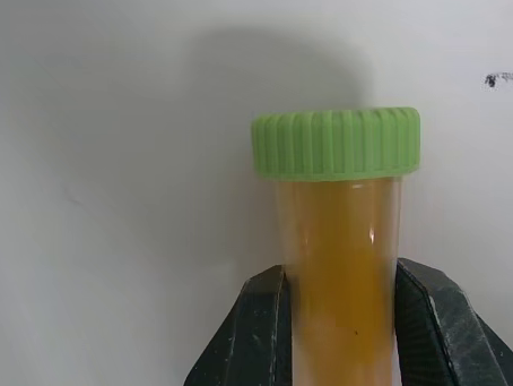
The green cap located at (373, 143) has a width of 1.2 centimeters.
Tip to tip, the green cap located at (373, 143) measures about 3.0 centimeters.
